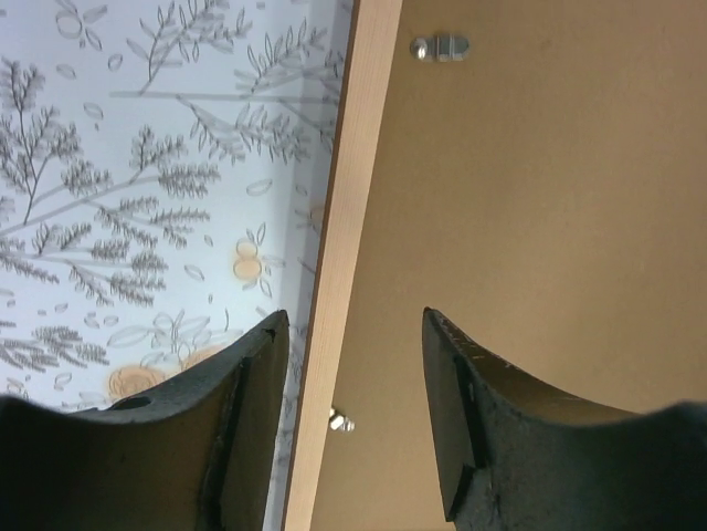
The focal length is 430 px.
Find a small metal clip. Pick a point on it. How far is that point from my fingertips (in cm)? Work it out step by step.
Where the fingertips would meet: pixel (354, 324), depth: about 14.9 cm
Small metal clip: pixel (440, 49), depth: about 16.7 cm
Ahead = object depth - fingertip depth = 16.7 - 14.9 = 1.8 cm
Right of the fingertips: about 3.3 cm
Down from the fingertips: about -10.4 cm
Straight-line distance = sqrt(ahead^2 + right^2 + down^2) = sqrt(1.8^2 + 3.3^2 + (-10.4)^2) = 11.1 cm
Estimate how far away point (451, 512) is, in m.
0.11
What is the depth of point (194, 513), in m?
0.07
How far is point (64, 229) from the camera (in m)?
0.18
